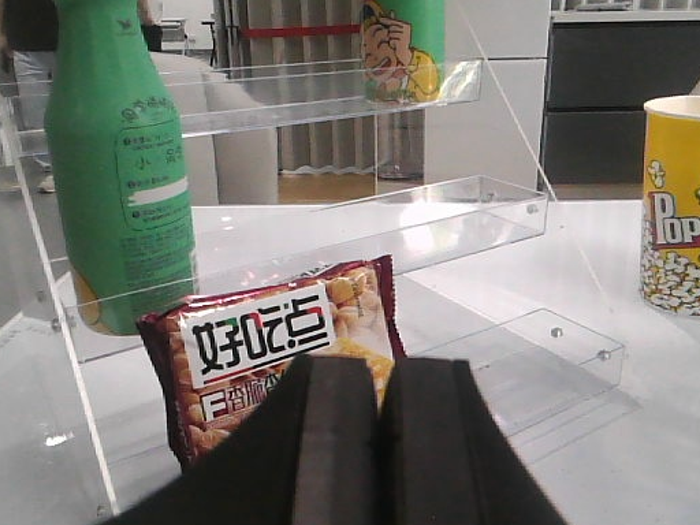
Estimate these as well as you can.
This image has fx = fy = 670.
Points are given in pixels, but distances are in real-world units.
Measured point to point, the spot at pixel (362, 263) and the spot at pixel (465, 350) are 19.2 cm apart.
The estimated depth of the spot at pixel (465, 350) from the camera is 54.4 cm.
The spot at pixel (521, 498) lies at roughly 7.8 cm from the camera.
The spot at pixel (542, 268) lies at roughly 70.0 cm from the camera.
For the spot at pixel (673, 241) versus the spot at pixel (362, 263), closer to the camera is the spot at pixel (362, 263).
The actual distance between the spot at pixel (673, 241) and the spot at pixel (120, 19) is close to 46.2 cm.
Relative to the camera, the spot at pixel (628, 469) sits at a depth of 40.1 cm.
As far as I can tell, the spot at pixel (120, 19) is 32.9 cm from the camera.
